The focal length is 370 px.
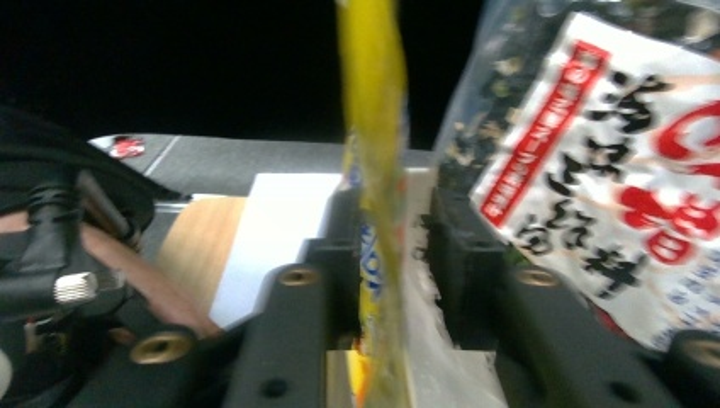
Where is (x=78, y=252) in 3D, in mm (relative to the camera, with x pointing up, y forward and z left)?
(-15, 111, 85)

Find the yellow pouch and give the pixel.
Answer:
[374, 170]

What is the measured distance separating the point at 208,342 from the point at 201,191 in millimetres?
1358

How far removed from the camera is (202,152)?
58.21 inches

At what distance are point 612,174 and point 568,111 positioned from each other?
26 millimetres

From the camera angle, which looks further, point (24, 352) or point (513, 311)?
point (24, 352)

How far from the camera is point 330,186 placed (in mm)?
341

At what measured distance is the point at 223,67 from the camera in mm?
1086

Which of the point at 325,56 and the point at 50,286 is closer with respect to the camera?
the point at 50,286

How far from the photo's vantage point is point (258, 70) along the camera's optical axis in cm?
108.6

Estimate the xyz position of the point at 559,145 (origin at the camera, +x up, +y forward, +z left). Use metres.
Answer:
(0.021, 0.133, -0.072)

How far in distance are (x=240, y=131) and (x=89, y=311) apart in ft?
4.013

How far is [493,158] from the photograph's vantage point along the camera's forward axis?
6.16 inches

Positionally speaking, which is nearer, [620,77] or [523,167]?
[620,77]

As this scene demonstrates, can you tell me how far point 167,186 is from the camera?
1325 mm

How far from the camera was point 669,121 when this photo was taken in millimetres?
108

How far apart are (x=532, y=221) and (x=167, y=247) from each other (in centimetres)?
29.2

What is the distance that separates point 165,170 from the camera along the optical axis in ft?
4.569
